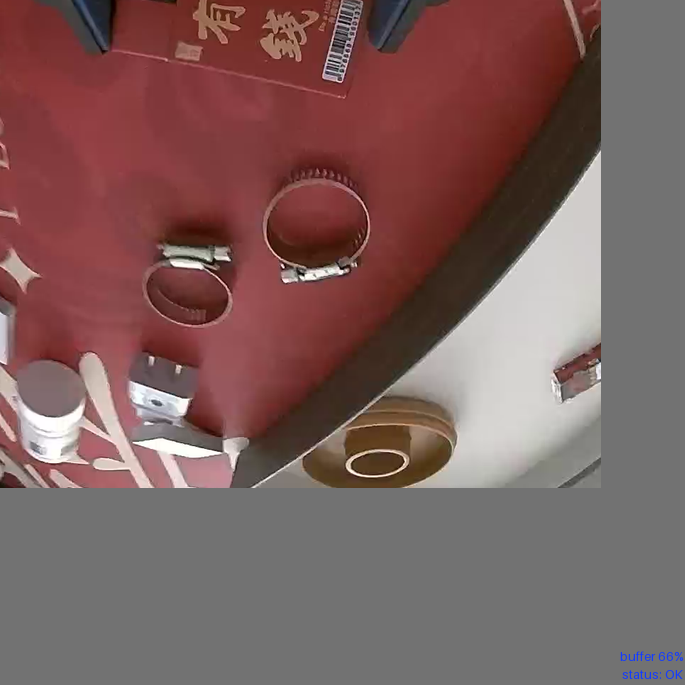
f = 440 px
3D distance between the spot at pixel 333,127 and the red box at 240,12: 5.3 centimeters
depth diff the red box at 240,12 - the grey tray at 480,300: -3.3 centimeters
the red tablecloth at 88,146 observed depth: 14.5 centimeters
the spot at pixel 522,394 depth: 20.8 centimeters
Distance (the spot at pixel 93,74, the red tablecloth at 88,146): 2.8 centimeters
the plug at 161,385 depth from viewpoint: 18.9 centimeters
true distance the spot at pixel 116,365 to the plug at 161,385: 3.8 centimeters
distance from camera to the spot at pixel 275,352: 19.5 centimeters
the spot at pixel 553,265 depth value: 16.3 centimeters
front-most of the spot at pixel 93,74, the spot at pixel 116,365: the spot at pixel 93,74
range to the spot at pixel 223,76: 13.1 centimeters
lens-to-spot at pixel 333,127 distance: 13.9 centimeters
